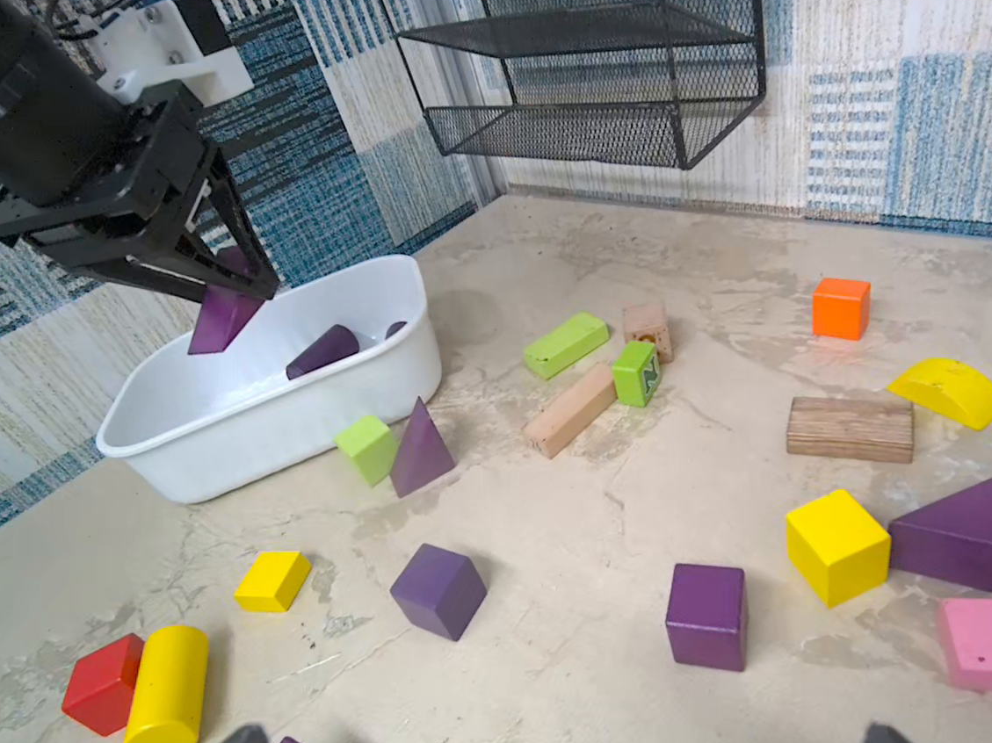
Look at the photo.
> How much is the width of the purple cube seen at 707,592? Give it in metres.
0.031 meters
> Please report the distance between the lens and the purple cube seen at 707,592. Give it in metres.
0.247 meters
